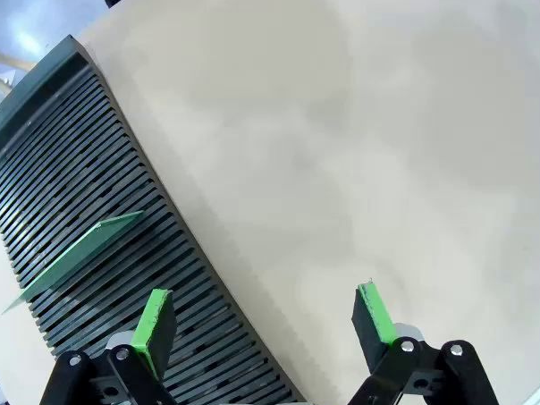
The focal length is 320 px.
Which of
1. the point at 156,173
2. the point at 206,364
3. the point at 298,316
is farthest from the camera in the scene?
the point at 156,173

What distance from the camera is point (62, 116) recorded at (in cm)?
25.5

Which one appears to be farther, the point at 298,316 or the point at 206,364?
the point at 298,316

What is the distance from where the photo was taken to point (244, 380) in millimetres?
212

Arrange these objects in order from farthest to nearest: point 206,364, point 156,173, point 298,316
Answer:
point 156,173
point 298,316
point 206,364

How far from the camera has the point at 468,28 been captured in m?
0.26

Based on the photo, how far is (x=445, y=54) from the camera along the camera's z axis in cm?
25.5

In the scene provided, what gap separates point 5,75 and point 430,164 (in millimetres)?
2077

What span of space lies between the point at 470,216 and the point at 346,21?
20.8 centimetres

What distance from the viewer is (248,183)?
10.01 inches

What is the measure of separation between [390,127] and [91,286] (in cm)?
27.9

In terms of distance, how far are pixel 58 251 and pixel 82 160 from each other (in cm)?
8.3

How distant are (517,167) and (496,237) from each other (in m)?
0.07

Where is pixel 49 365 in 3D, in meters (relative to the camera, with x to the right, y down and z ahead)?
(-0.217, 0.161, 0.238)

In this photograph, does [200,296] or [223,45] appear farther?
[223,45]

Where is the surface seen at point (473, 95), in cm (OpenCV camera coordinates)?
(18.9, -9.9, 24.7)

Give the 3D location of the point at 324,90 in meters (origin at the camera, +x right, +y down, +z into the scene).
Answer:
(0.046, -0.094, 0.259)

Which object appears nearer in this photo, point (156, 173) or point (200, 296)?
point (200, 296)

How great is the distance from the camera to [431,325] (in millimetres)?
226

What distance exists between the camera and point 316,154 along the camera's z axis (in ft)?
0.83

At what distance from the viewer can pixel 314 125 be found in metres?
0.26

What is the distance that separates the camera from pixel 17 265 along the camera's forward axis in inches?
9.53

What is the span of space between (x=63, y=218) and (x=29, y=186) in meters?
0.06
